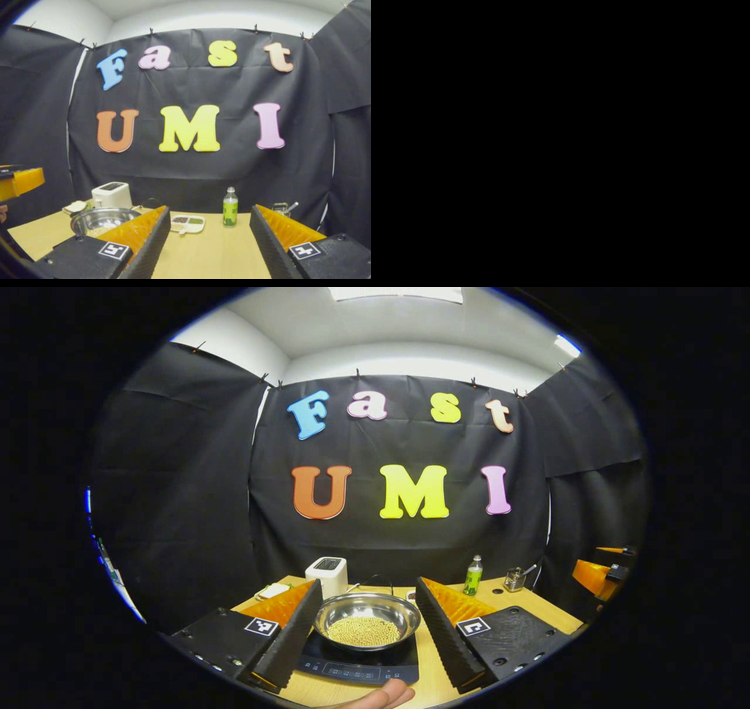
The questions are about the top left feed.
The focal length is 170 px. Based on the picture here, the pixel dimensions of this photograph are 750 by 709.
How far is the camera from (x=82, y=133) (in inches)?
40.52

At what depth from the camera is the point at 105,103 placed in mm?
1036

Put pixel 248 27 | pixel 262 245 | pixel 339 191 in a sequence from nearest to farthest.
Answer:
1. pixel 262 245
2. pixel 339 191
3. pixel 248 27

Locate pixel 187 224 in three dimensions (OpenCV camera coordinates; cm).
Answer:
(-0.3, 41.5, 63.9)

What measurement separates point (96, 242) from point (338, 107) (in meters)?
1.156

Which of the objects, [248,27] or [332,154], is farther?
[248,27]

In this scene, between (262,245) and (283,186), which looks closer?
(262,245)

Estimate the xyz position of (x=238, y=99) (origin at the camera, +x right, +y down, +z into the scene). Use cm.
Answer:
(31.1, -27.1, 92.7)

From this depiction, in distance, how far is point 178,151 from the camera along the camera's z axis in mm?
964

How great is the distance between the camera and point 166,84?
1017mm

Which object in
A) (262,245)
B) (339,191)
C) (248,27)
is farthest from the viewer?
(248,27)

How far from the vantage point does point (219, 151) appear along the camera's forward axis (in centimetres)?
92.0

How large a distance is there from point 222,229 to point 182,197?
0.376 metres

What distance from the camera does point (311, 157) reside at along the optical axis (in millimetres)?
782

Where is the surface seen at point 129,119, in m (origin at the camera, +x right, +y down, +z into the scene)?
(-0.352, -0.142, 1.005)

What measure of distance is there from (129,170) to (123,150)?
0.472ft

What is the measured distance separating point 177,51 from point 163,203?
1.146m

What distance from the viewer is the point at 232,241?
48.7cm

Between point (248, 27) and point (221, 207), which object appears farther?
point (248, 27)

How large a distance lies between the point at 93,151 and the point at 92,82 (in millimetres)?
585

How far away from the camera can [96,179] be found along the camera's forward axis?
979 millimetres

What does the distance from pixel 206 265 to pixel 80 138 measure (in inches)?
44.38

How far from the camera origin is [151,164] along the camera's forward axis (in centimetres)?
97.3
